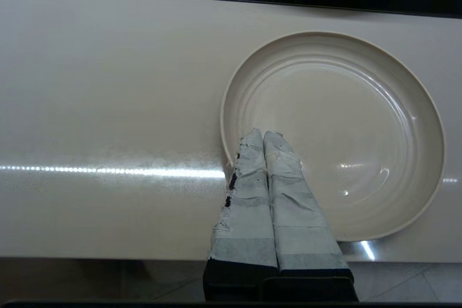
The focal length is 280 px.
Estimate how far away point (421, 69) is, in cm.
31.4
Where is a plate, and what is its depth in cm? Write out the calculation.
Pixel: (333, 132)
Edge pixels: (249, 56), (431, 201)
Size in pixels = √((431 − 249)² + (201 − 56)²) = 233 px
Physical size ≈ 20.9 cm
Distance = focal length × physical size ÷ size in pixels = 280 × 20.9 ÷ 233 = 25.1 cm
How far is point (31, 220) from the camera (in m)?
0.22
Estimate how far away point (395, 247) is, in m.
0.24
